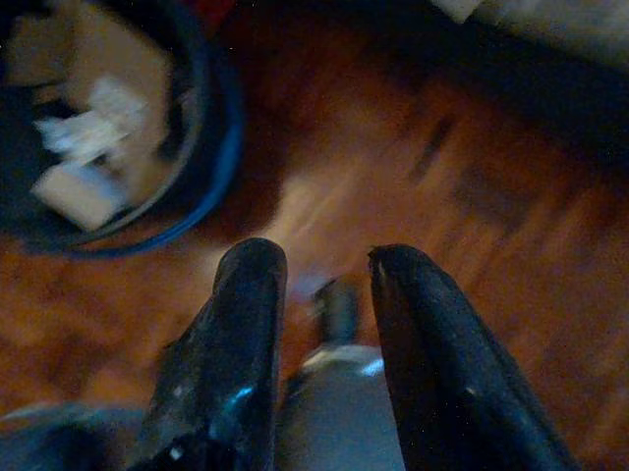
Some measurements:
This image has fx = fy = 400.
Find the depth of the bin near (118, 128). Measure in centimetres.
53.7 centimetres
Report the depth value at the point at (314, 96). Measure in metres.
0.653 metres
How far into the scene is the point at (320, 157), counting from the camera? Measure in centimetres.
65.2 centimetres
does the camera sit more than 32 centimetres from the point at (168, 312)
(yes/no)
Yes
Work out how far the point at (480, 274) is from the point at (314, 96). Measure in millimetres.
393 millimetres
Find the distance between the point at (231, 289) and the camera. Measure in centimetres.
7.0 centimetres
